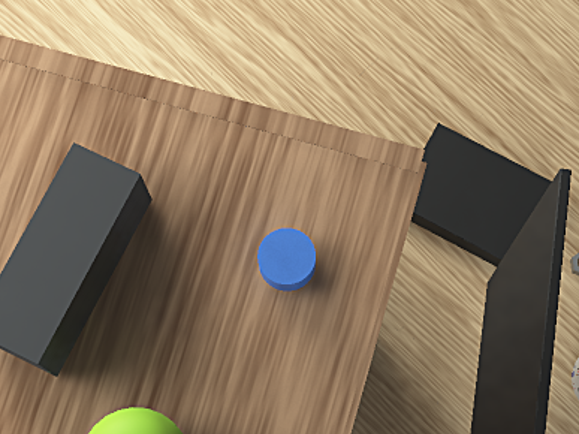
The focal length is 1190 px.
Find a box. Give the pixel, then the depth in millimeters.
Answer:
(475, 195), 1322 millimeters

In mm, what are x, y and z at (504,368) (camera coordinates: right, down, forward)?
(179, 126, 979)

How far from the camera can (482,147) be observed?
1.34 m

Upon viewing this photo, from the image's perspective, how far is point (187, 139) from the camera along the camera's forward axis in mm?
722

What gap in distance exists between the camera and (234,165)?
0.72 m

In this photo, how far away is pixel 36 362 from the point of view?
63.6cm

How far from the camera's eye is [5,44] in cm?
74.1

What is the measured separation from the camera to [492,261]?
52.06 inches

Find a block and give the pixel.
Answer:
[63, 259]

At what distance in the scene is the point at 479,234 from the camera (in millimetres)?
1310

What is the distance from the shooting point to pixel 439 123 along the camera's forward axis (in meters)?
1.35

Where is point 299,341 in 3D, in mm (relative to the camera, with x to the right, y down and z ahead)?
(6, 73, 686)
